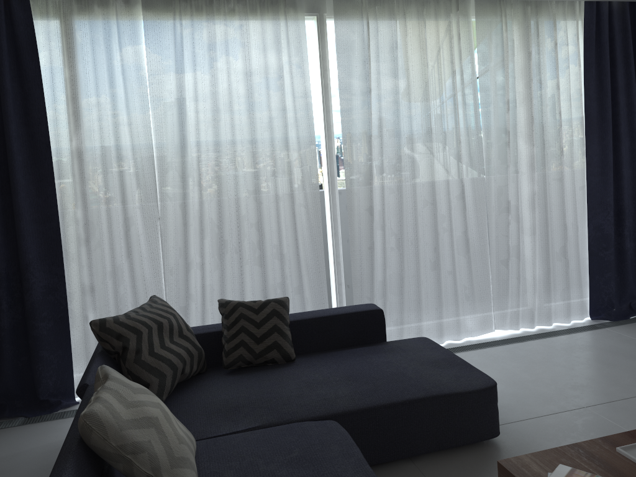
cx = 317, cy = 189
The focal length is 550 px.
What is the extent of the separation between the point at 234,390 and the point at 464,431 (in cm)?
110

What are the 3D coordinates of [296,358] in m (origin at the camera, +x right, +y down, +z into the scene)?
(-0.12, 0.95, 3.10)

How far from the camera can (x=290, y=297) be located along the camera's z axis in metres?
3.89

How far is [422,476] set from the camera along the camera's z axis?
2404 mm

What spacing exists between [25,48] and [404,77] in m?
2.51

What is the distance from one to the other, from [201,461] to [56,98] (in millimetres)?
2461

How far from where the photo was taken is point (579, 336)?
407cm

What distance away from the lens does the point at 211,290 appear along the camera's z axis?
3767mm

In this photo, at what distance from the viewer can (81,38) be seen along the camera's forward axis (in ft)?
11.6

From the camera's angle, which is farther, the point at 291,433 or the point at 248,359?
the point at 248,359

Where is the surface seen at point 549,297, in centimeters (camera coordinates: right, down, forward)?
(183, 85, 432)

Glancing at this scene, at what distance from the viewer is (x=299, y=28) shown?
385 cm

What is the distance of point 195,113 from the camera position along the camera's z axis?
368 centimetres

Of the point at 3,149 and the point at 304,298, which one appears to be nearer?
the point at 3,149

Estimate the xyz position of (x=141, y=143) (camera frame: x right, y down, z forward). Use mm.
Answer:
(-1165, -302, 3617)

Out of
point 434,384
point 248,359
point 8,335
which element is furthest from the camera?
point 8,335

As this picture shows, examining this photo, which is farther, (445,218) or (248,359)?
(445,218)

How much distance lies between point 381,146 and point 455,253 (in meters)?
1.00

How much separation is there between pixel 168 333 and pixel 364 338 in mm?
1189

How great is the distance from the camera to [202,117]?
3.74m

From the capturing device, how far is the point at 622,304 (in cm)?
454

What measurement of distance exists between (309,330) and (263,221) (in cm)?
88

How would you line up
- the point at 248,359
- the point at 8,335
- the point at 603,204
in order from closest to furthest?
the point at 248,359
the point at 8,335
the point at 603,204
